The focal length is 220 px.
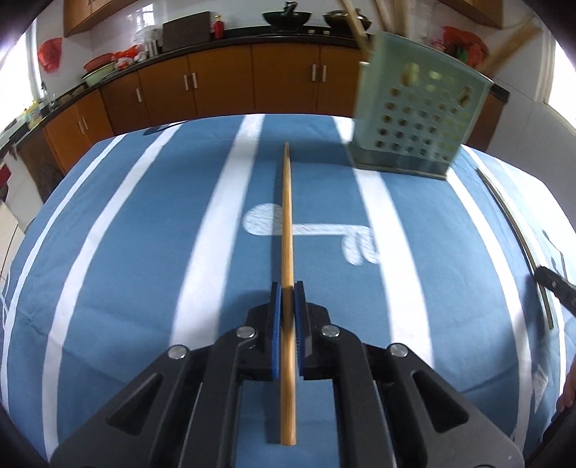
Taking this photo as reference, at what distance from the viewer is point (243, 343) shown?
0.069m

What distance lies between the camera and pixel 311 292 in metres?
0.130

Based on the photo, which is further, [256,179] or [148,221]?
[256,179]

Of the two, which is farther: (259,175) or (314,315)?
(259,175)

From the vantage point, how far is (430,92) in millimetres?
136

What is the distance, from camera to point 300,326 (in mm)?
80

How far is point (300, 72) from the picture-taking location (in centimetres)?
99.6

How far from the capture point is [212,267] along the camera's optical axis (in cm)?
14.0

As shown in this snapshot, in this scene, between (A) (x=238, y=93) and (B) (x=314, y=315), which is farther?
(A) (x=238, y=93)

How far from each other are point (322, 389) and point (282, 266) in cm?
7.8

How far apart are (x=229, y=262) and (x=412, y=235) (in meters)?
0.142

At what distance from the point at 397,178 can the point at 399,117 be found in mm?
66

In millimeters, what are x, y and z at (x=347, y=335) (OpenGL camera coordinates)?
(22, -36, -72)

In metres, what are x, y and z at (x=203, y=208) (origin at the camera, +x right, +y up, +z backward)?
(-0.069, 0.022, -0.174)

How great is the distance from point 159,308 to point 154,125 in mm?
1584

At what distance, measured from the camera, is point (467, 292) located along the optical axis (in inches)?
4.92

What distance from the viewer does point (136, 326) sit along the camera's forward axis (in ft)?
0.357
